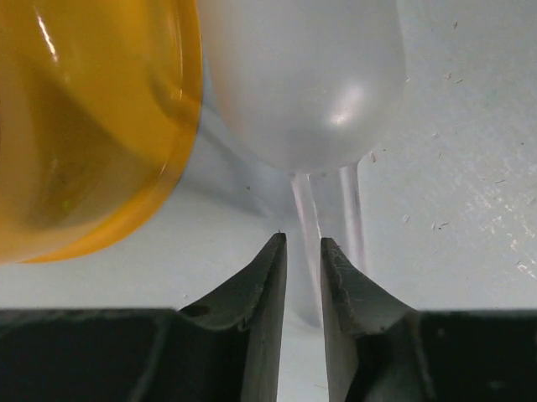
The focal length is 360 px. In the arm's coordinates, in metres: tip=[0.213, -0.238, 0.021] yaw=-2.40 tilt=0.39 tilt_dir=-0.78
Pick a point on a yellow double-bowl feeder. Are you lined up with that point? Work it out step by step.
Yellow double-bowl feeder: pixel (75, 71)
Where the gripper would land: (301, 225)
Offset right in the picture ~ -0.063 m
Offset up in the picture ~ 0.071 m
Picture right, in the arm's axes = (cos(yaw), sin(yaw)) = (cos(-2.40), sin(-2.40)) = (-0.737, -0.675)
Picture up, in the arm's axes = (-sin(yaw), cos(yaw)) = (0.675, -0.737)
Move = offset right * picture right + offset up * picture up = -0.063 * (-0.737, -0.675) + 0.071 * (0.675, -0.737) = (0.094, -0.010) m
Target = tip + move = (0.213, -0.238) + (0.094, -0.010) = (0.307, -0.248) m
Length of the move = sqrt(0.094**2 + (-0.010)**2) = 0.095 m
Lined up (within 0.02 m)? 0.095 >= 0.02, so no
